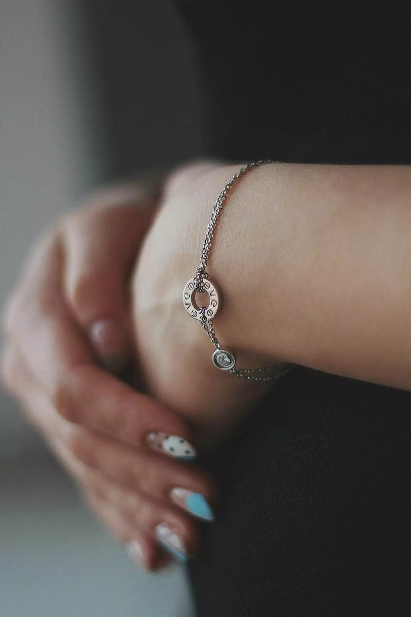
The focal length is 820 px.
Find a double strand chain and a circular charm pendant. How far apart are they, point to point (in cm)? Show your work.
Double strand chain: pixel (214, 295), depth ~ 21.1 cm
Circular charm pendant: pixel (194, 304), depth ~ 21.6 cm
Difference in the image plane ~ 0.6 cm
Depth difference = 21.6 - 21.1 = 0.5 cm
Distance = sqrt(difference in the image plane**2 + depth difference**2) = sqrt(0.6**2 + 0.5**2) = 0.8 cm
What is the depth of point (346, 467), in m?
0.21
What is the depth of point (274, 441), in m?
0.23
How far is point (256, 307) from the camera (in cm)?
20.6
